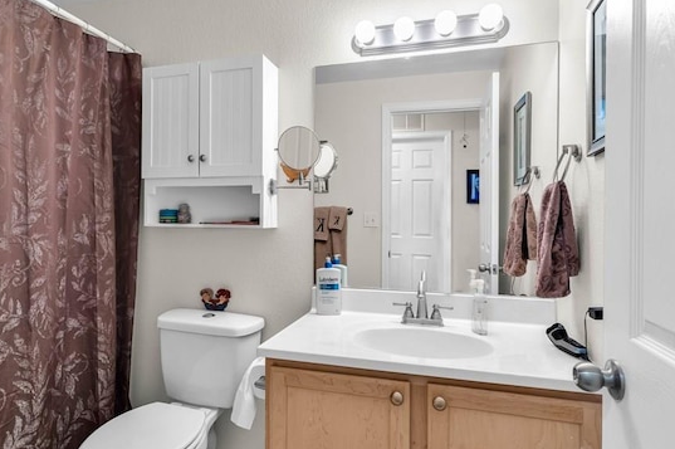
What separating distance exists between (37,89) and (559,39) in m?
1.92

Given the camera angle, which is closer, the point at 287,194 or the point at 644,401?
the point at 644,401

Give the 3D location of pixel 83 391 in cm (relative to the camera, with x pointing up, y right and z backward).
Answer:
(-70, -106, -167)

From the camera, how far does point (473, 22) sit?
1.61 meters

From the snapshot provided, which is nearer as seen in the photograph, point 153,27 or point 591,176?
point 591,176

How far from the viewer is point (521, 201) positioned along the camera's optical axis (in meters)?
1.52

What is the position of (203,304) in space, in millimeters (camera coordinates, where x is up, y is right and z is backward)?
(-379, -635, -1919)

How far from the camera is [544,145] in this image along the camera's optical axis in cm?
155

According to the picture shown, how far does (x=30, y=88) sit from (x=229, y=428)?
1.62m

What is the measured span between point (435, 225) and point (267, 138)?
779 millimetres

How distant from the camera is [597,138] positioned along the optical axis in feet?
3.79

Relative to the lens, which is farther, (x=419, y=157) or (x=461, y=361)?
(x=419, y=157)

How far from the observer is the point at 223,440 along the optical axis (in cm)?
190

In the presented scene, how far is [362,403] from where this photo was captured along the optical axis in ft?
3.92

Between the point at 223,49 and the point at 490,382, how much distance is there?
1721mm

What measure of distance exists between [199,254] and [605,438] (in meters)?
1.63

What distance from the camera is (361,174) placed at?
176 centimetres

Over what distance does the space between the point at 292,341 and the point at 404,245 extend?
0.65 meters

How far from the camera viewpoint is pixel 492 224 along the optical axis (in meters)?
1.65

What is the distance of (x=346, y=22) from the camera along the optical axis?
1751mm

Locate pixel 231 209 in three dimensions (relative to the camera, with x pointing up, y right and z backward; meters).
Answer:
(0.07, -0.50, -1.93)

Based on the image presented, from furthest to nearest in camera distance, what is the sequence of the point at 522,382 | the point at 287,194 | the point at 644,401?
the point at 287,194 > the point at 522,382 > the point at 644,401

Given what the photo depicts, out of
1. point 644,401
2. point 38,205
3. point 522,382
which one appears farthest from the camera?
point 38,205
